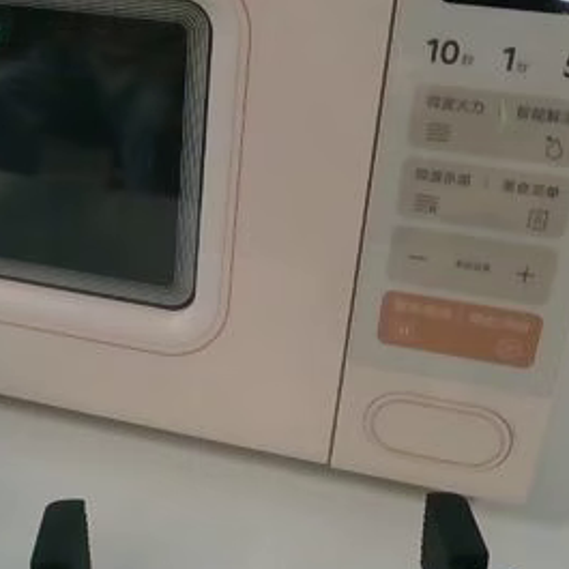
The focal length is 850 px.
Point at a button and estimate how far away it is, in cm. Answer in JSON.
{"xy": [443, 432], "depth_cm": 34.0}
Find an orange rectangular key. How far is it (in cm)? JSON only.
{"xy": [458, 329], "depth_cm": 32.2}
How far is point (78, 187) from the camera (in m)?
0.350
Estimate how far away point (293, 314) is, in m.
0.339
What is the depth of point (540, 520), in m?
0.360
